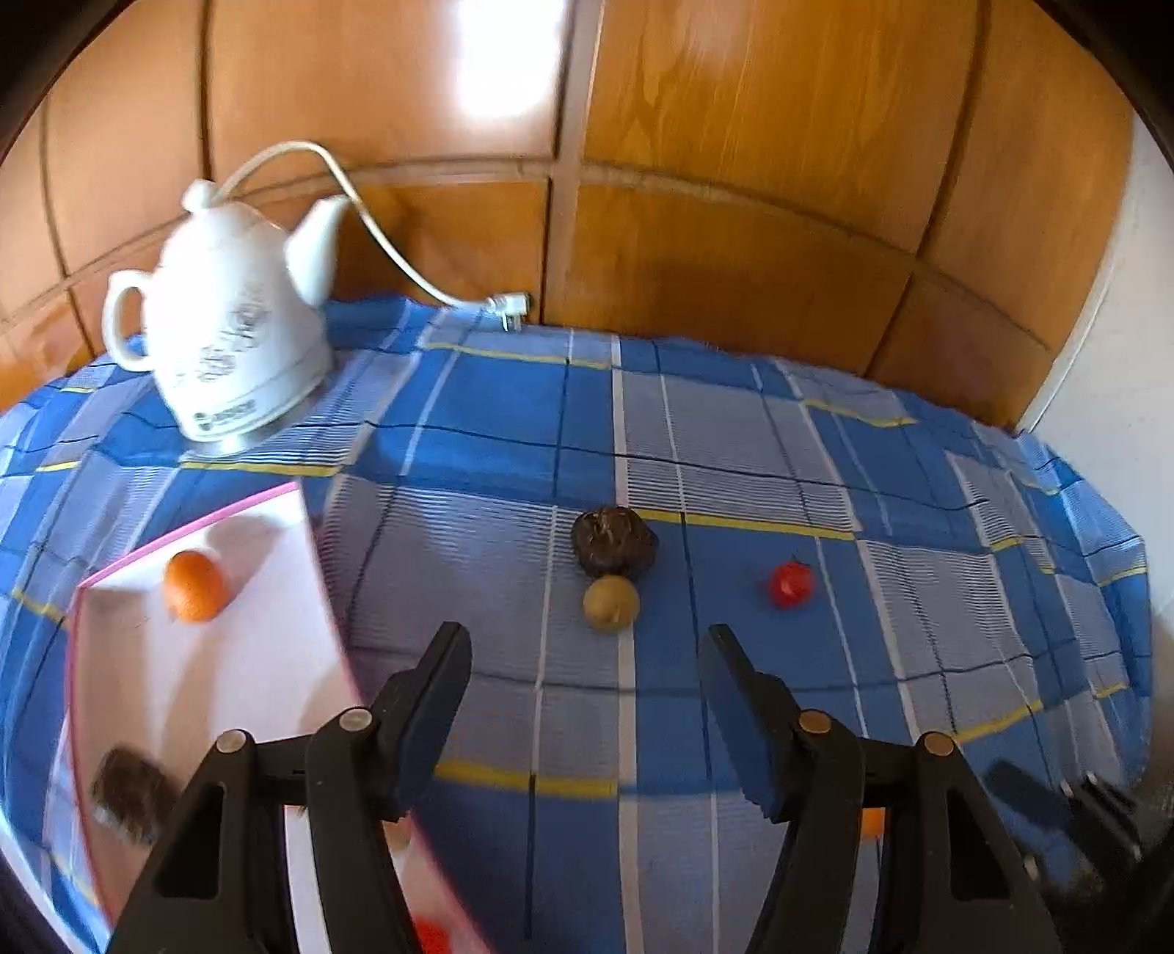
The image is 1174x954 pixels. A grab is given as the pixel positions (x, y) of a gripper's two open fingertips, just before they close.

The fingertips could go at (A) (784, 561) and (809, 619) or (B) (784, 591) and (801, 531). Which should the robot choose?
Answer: A

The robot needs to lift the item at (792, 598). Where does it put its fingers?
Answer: [[758, 562], [814, 616]]

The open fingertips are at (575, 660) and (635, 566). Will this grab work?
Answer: No

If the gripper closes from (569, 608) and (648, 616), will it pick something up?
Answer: Yes

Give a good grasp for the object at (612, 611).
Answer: [[563, 592], [655, 627]]

